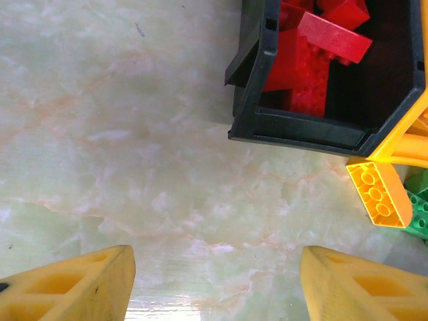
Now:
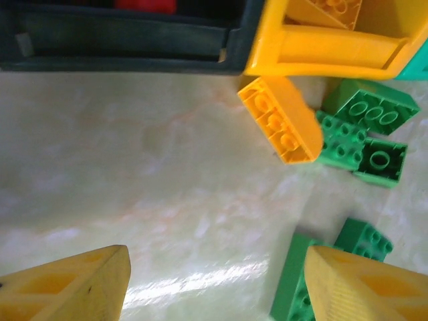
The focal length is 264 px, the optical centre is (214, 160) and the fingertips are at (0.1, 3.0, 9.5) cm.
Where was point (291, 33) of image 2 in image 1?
[406, 139]
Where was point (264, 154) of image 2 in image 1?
[358, 214]
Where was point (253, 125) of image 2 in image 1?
[353, 191]
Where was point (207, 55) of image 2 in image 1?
[347, 145]
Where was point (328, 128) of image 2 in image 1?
[413, 204]
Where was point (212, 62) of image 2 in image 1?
[350, 150]
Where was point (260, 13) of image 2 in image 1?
[393, 127]
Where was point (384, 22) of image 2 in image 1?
out of view
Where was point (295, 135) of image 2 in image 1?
[392, 206]
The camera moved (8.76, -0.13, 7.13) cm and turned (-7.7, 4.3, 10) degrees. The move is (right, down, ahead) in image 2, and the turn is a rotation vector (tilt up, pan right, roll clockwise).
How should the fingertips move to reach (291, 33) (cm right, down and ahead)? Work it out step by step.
In image 1: (406, 139)
Lens distortion: small
With the camera's turn undone = (406, 139) rotated by (7.7, -4.3, -10) degrees = (373, 74)
Disparity in x = 373 - 291 = 82 px
Pixels from centre = 373 - 214 = 159 px
Depth = (focal length · move right - pixels from centre · move ahead) / disparity = (264 · 8.76 - 159 · 7.13) / 82 = (2312.64 - 1133.67) / 82 = 1178.97 / 82 = 14.4 cm
Right of the camera = (x - centre x) · depth / focal length = (291 - 214) · 14.4 / 264 = 4.2 cm
Down from the camera = (y - centre y) · depth / focal length = (33 - 160) · 14.4 / 264 = -6.9 cm
From the fingertips = (right, down, depth) - fingertips = (4.2, -6.9, 14.4) - (0.1, 3.0, 9.5) = (4.1, -9.9, 4.9) cm
Would the fingertips close on that exact spot? no
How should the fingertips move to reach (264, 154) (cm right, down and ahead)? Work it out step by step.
In image 1: (358, 214)
Lens distortion: small
With the camera's turn undone = (358, 214) rotated by (7.7, -4.3, -10) degrees = (336, 154)
Disparity in x = 336 - 264 = 72 px
Pixels from centre = 336 - 214 = 122 px
Depth = (focal length · move right - pixels from centre · move ahead) / disparity = (264 · 8.76 - 122 · 7.13) / 72 = (2312.64 - 869.86) / 72 = 1442.78 / 72 = 20.0 cm
Right of the camera = (x - centre x) · depth / focal length = (264 - 214) · 20.0 / 264 = 3.8 cm
Down from the camera = (y - centre y) · depth / focal length = (154 - 160) · 20.0 / 264 = -0.5 cm
From the fingertips = (right, down, depth) - fingertips = (3.8, -0.5, 20.0) - (0.1, 3.0, 9.5) = (3.7, -3.5, 10.5) cm
Would the fingertips close on that exact spot? no
